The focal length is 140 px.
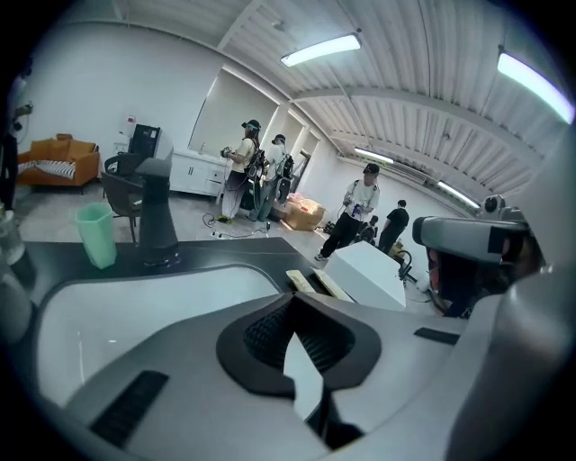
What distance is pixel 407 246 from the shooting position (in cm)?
329.9

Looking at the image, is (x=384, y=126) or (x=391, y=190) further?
(x=391, y=190)

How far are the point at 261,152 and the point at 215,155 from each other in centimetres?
137.8

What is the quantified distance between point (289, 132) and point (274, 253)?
3744 mm

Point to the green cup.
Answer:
[96,235]

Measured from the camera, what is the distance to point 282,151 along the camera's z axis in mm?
2066

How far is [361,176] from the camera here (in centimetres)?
434.0

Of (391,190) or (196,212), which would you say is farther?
(391,190)

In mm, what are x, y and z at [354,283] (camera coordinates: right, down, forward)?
(546, 471, 1034)

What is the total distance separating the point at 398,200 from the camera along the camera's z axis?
3556mm

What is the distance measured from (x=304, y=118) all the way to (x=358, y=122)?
1.412m

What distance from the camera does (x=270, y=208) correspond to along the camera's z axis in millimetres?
2531

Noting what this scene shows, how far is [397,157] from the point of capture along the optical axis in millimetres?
2896

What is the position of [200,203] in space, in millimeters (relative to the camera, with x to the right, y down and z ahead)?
(-1516, -398, 2065)

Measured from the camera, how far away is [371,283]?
3.073ft

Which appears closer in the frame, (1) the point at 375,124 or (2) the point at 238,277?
(2) the point at 238,277

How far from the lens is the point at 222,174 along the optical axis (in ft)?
7.101

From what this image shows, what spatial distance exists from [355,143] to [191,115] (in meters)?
4.188
